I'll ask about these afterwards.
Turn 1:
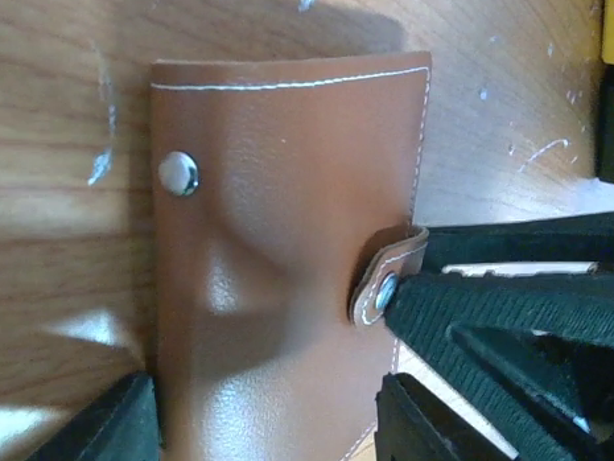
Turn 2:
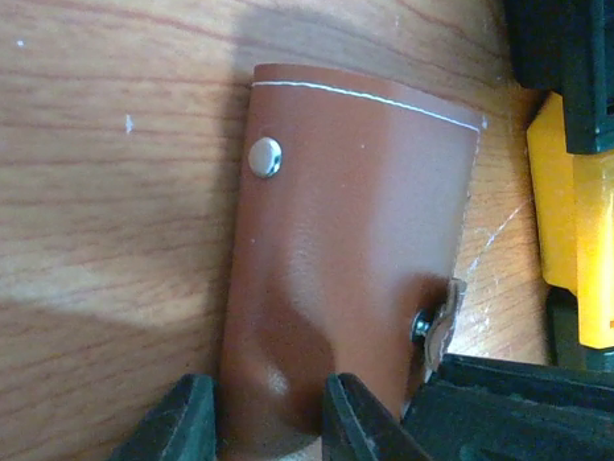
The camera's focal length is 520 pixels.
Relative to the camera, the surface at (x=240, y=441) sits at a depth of 3.5 inches.
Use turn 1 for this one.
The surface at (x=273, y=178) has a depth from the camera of 3.3 inches.
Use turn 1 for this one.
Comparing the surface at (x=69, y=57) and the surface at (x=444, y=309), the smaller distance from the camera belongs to the surface at (x=69, y=57).
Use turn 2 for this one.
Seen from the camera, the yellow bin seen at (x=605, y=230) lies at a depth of 7.6 inches.
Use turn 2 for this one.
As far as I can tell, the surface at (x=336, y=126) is 3.2 inches from the camera.
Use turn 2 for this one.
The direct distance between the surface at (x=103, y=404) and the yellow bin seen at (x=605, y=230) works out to 7.1 inches.
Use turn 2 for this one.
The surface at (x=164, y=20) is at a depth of 2.9 inches.
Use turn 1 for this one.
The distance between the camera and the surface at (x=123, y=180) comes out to 3.1 inches.
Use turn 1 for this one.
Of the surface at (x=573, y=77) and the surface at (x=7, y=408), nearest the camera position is the surface at (x=7, y=408).
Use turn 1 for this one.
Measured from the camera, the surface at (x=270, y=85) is 3.1 inches away.
